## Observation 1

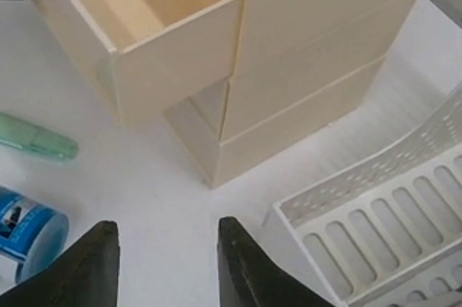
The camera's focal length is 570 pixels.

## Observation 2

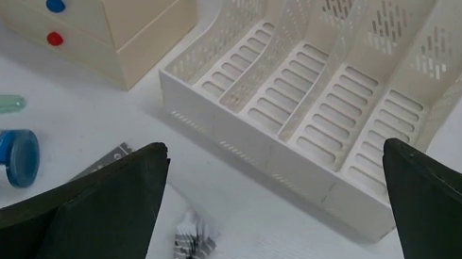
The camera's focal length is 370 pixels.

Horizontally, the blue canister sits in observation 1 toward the left.
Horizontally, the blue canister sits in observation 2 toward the left.
